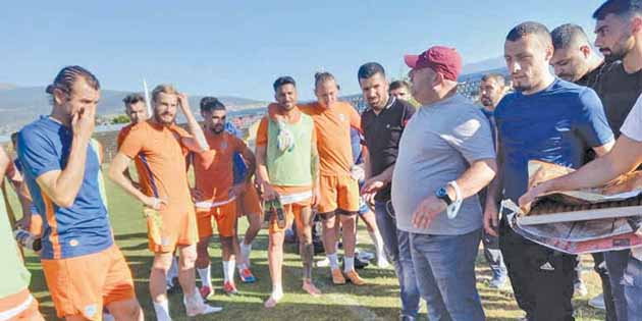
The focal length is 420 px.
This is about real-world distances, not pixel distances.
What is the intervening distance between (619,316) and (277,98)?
3296mm

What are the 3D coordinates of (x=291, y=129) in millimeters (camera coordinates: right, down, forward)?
(-298, -314, 4348)

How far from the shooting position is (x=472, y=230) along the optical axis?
2.46m

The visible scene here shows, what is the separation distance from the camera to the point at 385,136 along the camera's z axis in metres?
3.69

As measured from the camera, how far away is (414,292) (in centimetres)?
341

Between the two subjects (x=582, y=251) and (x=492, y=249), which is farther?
(x=492, y=249)

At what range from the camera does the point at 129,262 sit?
620 centimetres

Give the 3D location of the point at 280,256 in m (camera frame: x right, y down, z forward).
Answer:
(-0.42, 1.00, 4.40)

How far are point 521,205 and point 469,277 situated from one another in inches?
25.8

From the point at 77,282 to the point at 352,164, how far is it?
9.83 ft

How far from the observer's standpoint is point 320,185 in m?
4.71

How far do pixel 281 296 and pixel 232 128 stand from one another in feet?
7.53

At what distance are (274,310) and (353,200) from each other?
1.44 m

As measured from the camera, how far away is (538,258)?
2400 millimetres

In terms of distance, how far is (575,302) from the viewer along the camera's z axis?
3.94m

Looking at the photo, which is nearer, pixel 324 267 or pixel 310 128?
pixel 310 128

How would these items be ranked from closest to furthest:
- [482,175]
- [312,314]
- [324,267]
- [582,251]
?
1. [582,251]
2. [482,175]
3. [312,314]
4. [324,267]

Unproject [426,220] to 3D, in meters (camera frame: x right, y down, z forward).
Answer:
(0.56, 0.32, 2.23)

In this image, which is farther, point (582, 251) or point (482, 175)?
point (482, 175)

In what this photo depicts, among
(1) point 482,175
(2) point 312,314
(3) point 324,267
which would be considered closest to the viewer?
(1) point 482,175

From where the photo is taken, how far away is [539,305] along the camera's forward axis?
240 cm

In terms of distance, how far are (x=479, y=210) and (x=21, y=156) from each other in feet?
8.67

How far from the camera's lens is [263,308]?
4.30 metres
